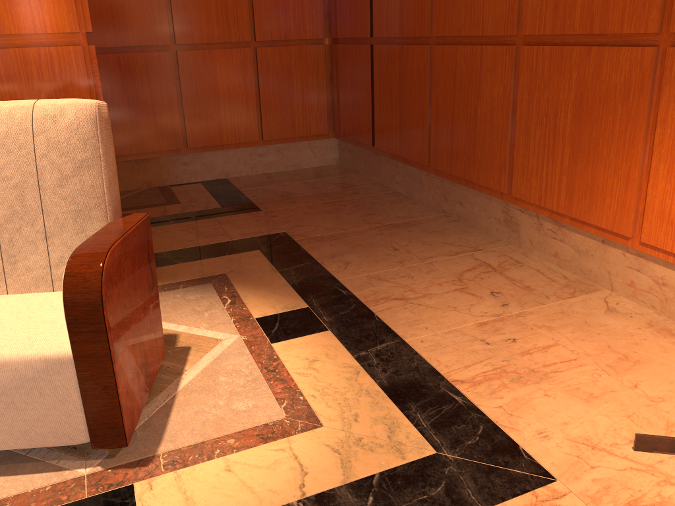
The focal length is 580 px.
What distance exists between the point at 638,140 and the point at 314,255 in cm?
164

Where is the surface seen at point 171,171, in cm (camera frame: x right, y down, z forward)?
(-135, -47, 476)

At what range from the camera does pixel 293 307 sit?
256 centimetres

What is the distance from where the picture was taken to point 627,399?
6.08 ft

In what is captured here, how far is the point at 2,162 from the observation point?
1812 mm

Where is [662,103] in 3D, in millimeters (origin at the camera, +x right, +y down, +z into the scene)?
(1209, -471, 2175)

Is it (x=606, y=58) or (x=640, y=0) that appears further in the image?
(x=606, y=58)

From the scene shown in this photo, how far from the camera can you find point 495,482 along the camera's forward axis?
154cm

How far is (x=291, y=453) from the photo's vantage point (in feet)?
5.47

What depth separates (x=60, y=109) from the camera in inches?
71.7

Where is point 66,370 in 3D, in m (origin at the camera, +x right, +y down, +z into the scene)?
(-0.73, 0.38, 1.57)

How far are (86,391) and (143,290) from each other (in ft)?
1.28

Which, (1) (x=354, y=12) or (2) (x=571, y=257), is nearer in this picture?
(2) (x=571, y=257)

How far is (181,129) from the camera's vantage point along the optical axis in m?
4.67

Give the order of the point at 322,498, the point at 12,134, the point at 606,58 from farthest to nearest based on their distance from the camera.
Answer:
the point at 606,58
the point at 12,134
the point at 322,498

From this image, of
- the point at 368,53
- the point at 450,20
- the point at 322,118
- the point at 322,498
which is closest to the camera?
the point at 322,498

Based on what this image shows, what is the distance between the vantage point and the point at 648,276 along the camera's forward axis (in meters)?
2.41

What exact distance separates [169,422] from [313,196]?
265 cm

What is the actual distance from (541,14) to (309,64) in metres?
2.56

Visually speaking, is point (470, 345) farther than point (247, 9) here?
No

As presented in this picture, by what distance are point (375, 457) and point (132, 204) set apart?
317cm

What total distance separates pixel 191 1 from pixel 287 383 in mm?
3427

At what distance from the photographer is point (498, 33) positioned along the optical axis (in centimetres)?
296
